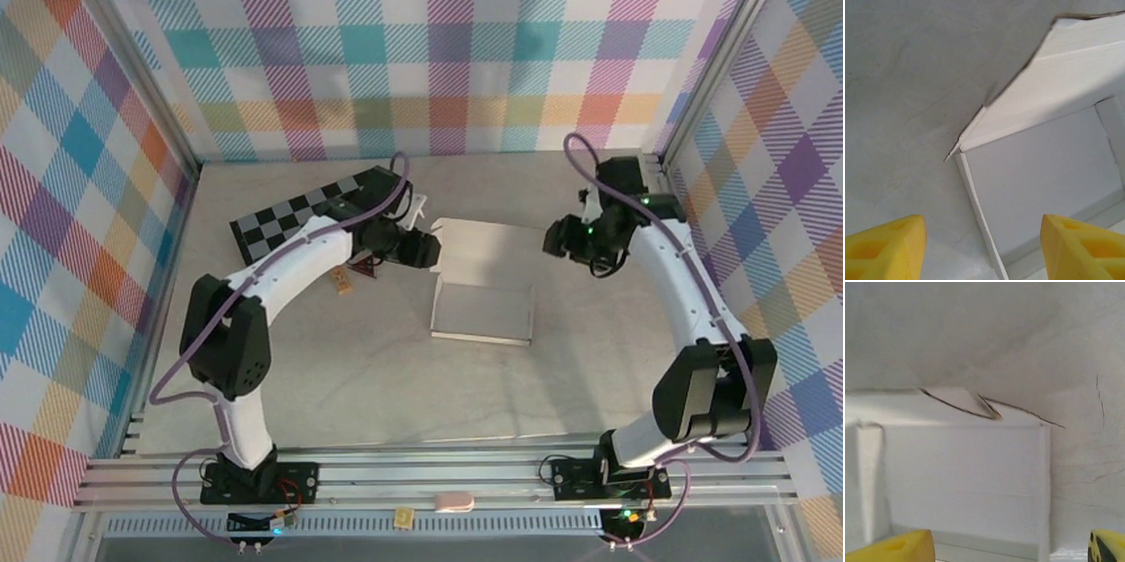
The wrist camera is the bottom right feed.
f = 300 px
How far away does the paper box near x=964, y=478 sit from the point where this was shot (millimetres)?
About 304 millimeters

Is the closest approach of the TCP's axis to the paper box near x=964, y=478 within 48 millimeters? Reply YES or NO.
NO

